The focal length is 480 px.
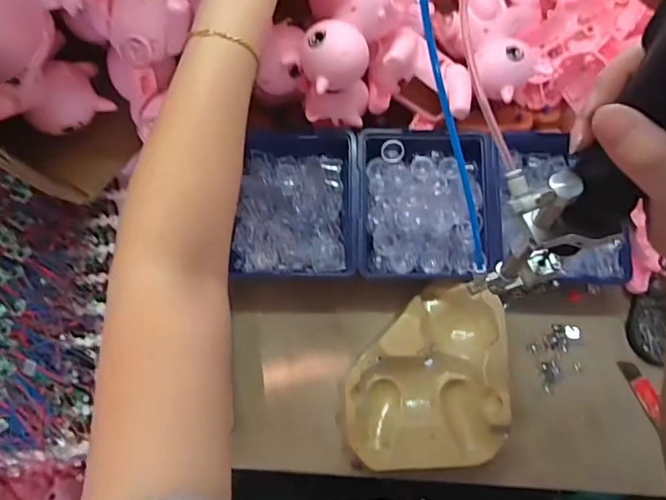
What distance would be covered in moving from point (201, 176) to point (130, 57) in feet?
0.605

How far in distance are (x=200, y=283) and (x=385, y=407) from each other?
0.926ft

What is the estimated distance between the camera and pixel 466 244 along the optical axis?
50.3cm

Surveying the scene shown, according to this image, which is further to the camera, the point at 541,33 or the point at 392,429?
the point at 541,33

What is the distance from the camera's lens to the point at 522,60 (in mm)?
510

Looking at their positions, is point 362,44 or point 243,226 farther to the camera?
point 243,226

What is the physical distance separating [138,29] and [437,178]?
0.319m

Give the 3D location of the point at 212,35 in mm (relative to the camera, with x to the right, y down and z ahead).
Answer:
(-84, -149, 335)

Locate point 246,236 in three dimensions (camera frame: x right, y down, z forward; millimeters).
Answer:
(-92, -14, 512)

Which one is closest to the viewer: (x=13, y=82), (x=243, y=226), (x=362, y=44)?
(x=13, y=82)

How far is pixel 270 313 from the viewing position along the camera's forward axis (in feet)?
1.777

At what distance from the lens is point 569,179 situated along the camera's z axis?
242mm

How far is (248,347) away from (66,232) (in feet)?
0.752

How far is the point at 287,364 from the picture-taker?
1.720 feet

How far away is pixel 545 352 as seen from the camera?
0.529 metres

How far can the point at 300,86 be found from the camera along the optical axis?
536mm

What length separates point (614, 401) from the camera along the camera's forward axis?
1.686 ft

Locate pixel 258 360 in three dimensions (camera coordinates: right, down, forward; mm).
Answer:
(-81, 120, 525)

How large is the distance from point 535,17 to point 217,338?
52.7cm

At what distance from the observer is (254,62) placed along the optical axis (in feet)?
1.178

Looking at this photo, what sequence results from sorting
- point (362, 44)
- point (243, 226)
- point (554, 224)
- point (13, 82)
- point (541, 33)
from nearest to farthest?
point (554, 224) → point (13, 82) → point (362, 44) → point (243, 226) → point (541, 33)

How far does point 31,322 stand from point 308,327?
279 millimetres

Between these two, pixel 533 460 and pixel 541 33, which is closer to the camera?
pixel 533 460
